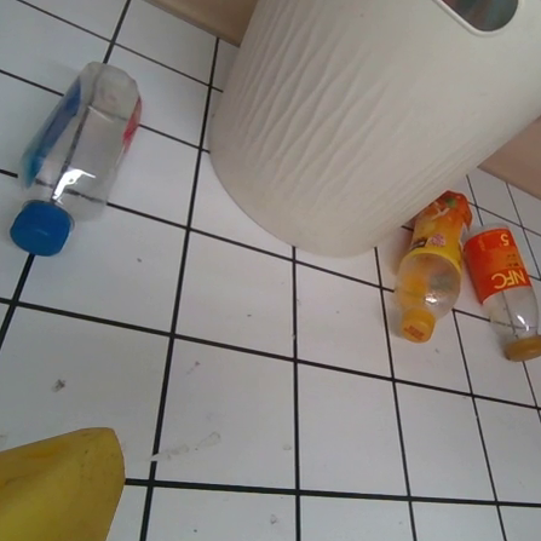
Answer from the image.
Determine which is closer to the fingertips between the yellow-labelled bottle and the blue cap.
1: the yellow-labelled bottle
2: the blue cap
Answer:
2
